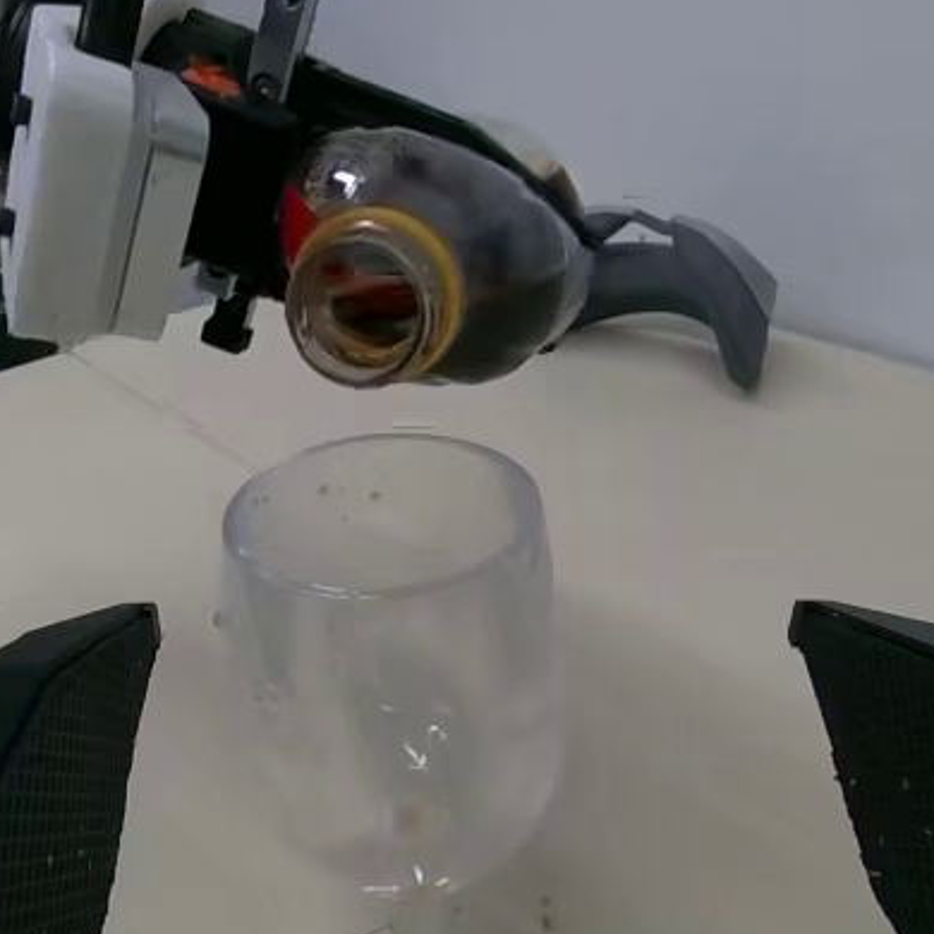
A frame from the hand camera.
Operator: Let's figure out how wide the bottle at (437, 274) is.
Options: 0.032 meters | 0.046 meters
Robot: 0.046 meters
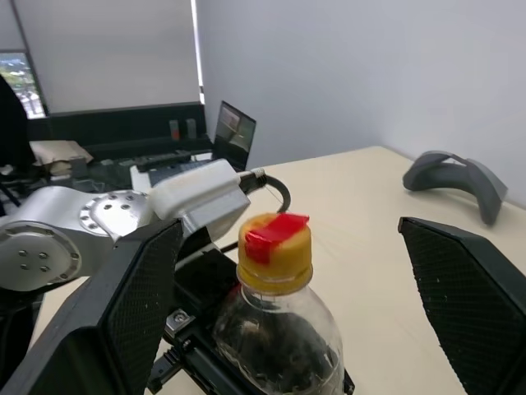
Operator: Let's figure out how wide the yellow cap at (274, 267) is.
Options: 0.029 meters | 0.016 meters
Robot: 0.029 meters
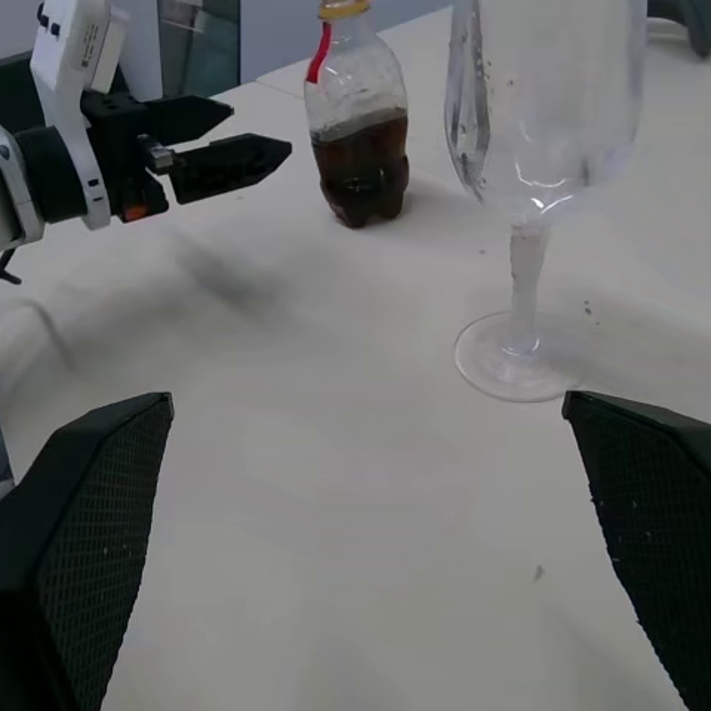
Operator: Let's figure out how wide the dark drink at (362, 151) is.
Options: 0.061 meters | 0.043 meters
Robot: 0.061 meters
